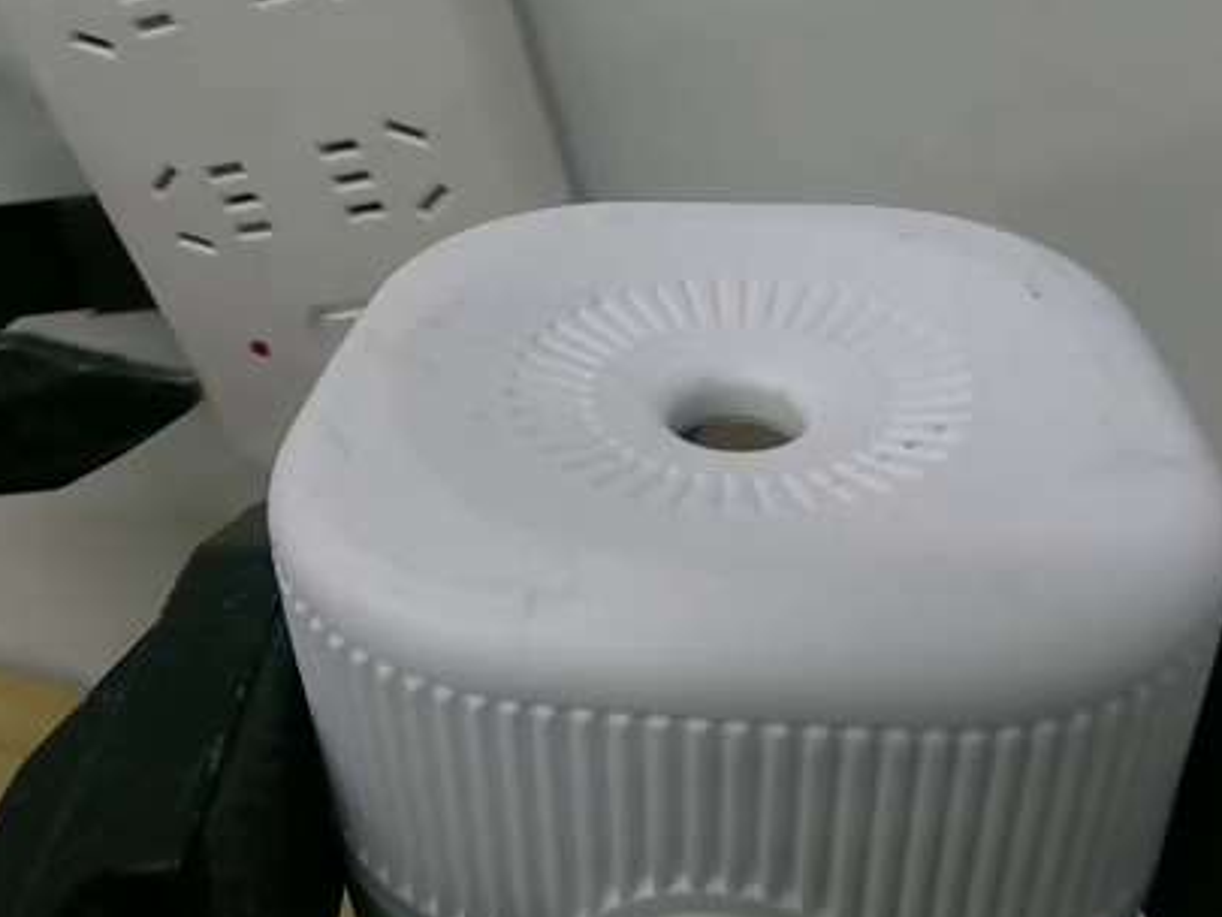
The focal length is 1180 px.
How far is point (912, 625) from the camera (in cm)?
5.7
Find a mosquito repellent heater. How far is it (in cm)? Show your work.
Location: (752, 559)
Edges: (297, 653), (1211, 653)
Size in pixels = 1211 - 297 = 914 px
Physical size: about 5.0 cm
Distance from the camera = focal length * physical size / size in pixels = 1180 * 5.0 / 914 = 6.5 cm
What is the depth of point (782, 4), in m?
0.192
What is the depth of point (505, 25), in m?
0.195
